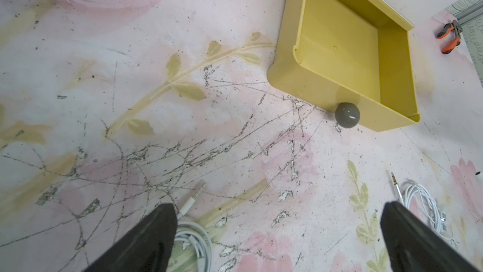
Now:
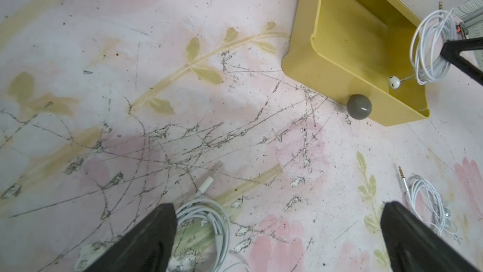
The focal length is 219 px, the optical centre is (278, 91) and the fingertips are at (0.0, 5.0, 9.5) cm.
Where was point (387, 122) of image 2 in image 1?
[379, 127]
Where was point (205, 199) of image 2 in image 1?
[186, 222]
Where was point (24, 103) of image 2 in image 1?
out of view
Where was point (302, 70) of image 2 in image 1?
[287, 81]
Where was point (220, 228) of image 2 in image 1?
[203, 251]
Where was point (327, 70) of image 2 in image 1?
[313, 80]
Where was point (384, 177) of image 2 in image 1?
[376, 184]
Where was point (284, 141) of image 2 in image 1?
[270, 154]
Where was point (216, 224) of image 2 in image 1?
[198, 247]
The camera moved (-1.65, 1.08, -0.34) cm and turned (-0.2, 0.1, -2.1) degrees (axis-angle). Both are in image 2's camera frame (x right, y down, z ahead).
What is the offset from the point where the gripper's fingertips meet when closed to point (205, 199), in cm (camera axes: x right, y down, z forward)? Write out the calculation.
Match in image 1: (186, 222)
Lens distortion: small
Corrected for the turn = (186, 222) rotated by (0.2, -0.1, 2.1) degrees = (181, 218)
Disparity in x = 181 - 205 = -24 px
Pixels from centre = 181 - 278 = -97 px
Depth = (focal length * move right - pixels from centre * move ahead) / disparity = (219 * (-1.65) - (-97) * (-0.34)) / (-24) = (-361.35 - 32.98) / (-24) = -394.33 / (-24) = 16.4 cm
Right of the camera ≈ -5.5 cm
Down from the camera ≈ 7.6 cm
Offset = (right, down, depth) - fingertips = (-5.5, 7.6, 16.4) - (0.0, 5.0, 9.5) = (-5.5, 2.6, 6.9) cm
Would closing now pinch that exact spot? no
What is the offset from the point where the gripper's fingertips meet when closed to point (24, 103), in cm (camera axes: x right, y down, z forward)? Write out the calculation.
Match in image 1: out of view, so can't triangulate
Depth ≈ 14.1 cm
Right of the camera = (x - centre x) * depth / focal length = (24 - 278) * 14.1 / 219 = -16.4 cm
Down from the camera = (y - centre y) * depth / focal length = (103 - 91) * 14.1 / 219 = 0.8 cm
Offset = (right, down, depth) - fingertips = (-16.4, 0.8, 14.1) - (0.0, 5.0, 9.5) = (-16.4, -4.2, 4.6) cm
Would closing now pinch that exact spot? no
